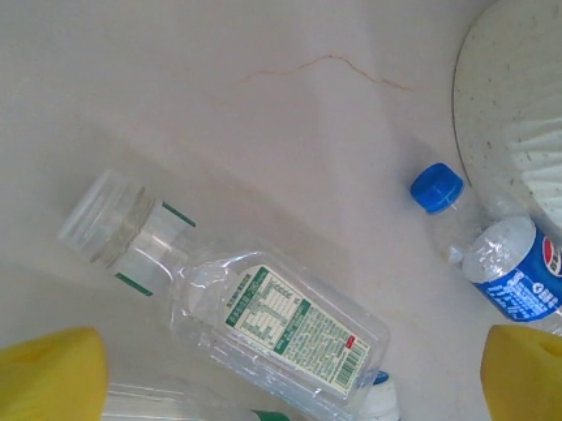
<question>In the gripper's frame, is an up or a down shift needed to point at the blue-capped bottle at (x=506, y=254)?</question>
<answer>down</answer>
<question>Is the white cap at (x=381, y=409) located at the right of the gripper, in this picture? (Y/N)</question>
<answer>Y</answer>
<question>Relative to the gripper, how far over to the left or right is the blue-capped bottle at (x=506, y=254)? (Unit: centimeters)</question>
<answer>13.2 centimeters to the right</answer>
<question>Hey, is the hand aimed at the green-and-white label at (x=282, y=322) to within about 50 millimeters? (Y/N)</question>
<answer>N</answer>
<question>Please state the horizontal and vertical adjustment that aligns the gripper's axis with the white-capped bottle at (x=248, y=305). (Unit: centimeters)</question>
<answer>1.8 centimeters to the left, then 7.9 centimeters down</answer>
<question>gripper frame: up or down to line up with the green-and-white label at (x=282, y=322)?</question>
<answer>down</answer>
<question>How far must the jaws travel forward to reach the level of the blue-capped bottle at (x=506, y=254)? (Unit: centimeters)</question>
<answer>18.8 centimeters</answer>
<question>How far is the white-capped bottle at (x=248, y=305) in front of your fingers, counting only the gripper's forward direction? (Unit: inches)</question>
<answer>4.0 inches</answer>
